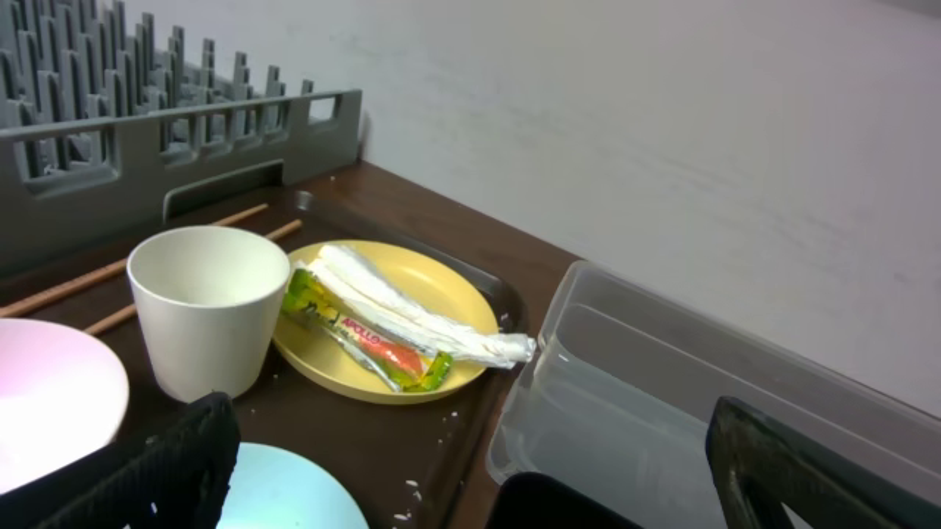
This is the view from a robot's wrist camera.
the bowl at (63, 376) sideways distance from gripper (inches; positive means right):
-7.8
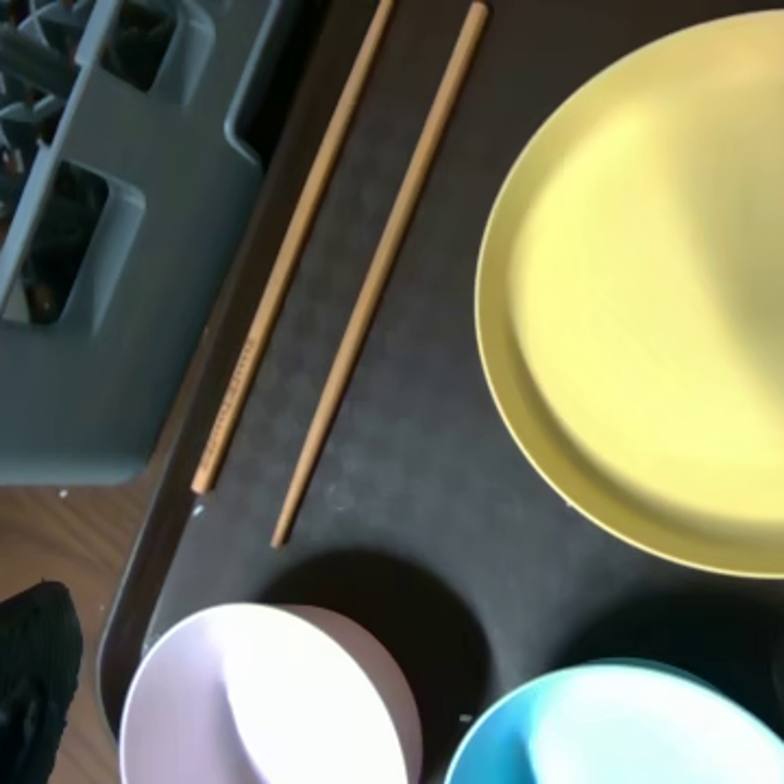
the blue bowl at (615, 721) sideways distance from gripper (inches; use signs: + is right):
2.7
